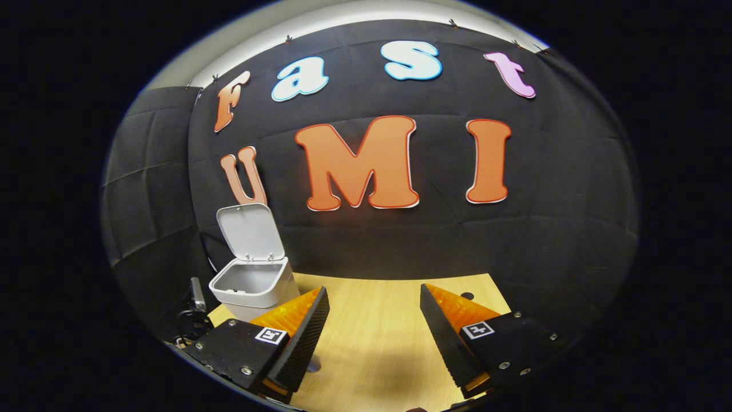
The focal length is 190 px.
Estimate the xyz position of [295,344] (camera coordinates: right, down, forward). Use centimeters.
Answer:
(-3.6, 7.7, 6.5)

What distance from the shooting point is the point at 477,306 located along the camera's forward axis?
0.294 ft

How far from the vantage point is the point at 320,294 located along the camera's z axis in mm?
129

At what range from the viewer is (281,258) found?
537 mm

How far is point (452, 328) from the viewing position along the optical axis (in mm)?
75

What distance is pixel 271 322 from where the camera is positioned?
0.272 ft

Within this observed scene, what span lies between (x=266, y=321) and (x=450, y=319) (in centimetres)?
11.2

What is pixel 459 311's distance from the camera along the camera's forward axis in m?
0.090

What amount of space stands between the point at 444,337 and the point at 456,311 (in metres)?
0.022

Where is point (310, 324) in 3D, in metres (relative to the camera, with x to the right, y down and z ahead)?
(-0.035, 0.081, 0.092)

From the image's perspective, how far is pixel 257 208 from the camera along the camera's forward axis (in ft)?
1.525

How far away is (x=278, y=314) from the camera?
0.093 meters

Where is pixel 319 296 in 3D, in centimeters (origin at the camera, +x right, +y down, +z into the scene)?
(-3.5, 7.4, 12.5)

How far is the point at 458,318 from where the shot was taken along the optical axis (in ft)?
0.271
